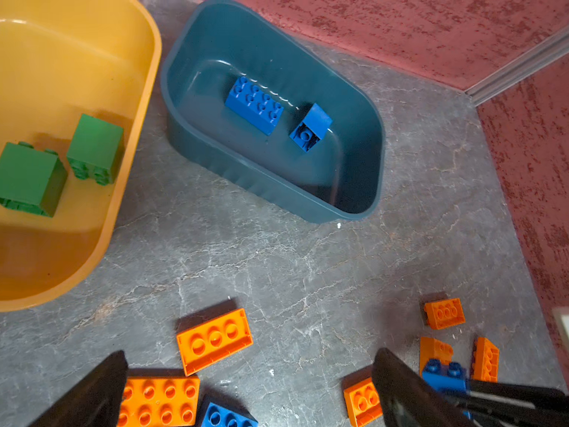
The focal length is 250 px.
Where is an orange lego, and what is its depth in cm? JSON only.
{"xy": [216, 339], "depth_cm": 22.8}
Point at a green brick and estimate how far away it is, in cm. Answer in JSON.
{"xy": [95, 153], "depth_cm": 20.0}
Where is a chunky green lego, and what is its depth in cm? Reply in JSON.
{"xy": [26, 184], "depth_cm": 17.6}
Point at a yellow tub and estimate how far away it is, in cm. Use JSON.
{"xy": [6, 67], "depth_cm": 21.8}
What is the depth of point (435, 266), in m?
0.382
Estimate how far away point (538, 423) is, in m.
0.175
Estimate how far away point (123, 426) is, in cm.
18.3
